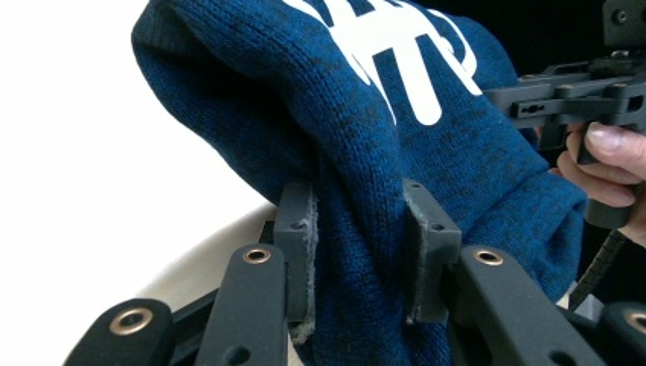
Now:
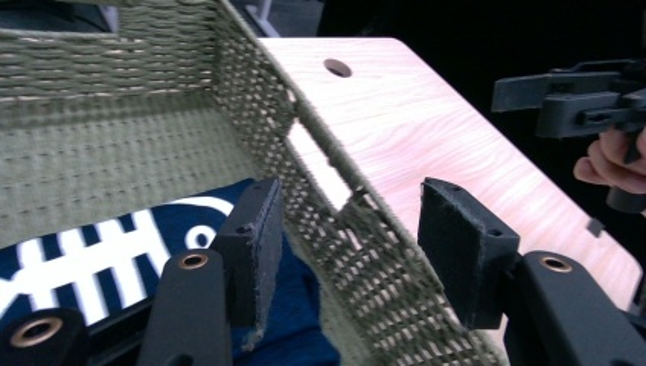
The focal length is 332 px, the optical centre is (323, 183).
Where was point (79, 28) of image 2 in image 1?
out of view
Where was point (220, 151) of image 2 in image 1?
out of view
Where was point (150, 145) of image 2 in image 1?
out of view
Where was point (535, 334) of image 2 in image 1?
on the gripper
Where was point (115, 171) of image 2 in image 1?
out of view
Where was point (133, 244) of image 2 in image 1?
out of view
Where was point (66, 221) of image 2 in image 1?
out of view
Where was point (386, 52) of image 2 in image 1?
out of view
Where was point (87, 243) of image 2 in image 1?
out of view
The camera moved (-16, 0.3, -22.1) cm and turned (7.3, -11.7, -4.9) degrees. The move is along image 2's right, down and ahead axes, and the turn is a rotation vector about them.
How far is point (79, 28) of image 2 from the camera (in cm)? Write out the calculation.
Same point in image 1: out of view, so can't triangulate
Estimated depth ≈ 129.4 cm
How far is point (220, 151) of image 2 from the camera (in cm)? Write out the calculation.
Same point in image 1: out of view, so can't triangulate
Estimated depth ≈ 33.8 cm
